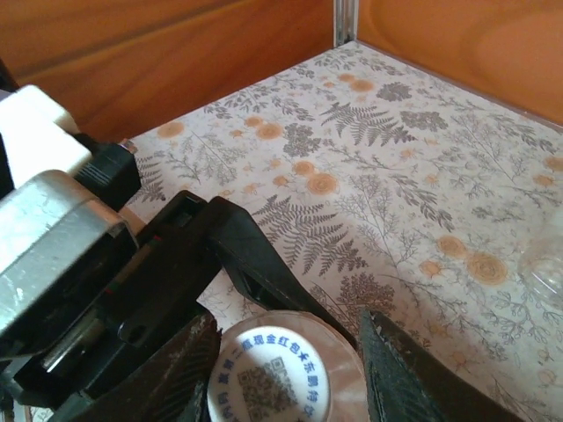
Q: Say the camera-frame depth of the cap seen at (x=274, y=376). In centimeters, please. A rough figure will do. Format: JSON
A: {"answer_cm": 8}
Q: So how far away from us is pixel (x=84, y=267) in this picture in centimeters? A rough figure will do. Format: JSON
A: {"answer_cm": 9}
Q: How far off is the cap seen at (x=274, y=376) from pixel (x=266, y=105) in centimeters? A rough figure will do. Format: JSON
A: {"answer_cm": 57}
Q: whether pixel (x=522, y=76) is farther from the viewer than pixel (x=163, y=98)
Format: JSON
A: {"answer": false}
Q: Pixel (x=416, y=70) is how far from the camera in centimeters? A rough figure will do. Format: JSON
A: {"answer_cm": 62}
